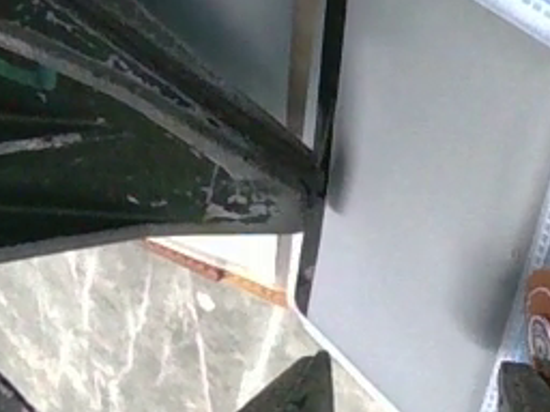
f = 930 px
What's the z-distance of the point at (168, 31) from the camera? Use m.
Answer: The distance from the camera to the point at (168, 31) is 0.166 m.
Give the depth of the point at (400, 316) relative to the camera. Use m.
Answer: The point at (400, 316) lies at roughly 0.170 m from the camera.
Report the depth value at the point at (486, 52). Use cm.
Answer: Looking through the camera, the point at (486, 52) is about 13.3 cm away.
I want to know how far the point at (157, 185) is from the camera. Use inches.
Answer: From where the picture was taken, the point at (157, 185) is about 6.8 in away.
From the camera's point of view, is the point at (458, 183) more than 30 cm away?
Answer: nope
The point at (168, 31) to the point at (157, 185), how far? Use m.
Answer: From the point at (168, 31) to the point at (157, 185) it is 0.027 m.
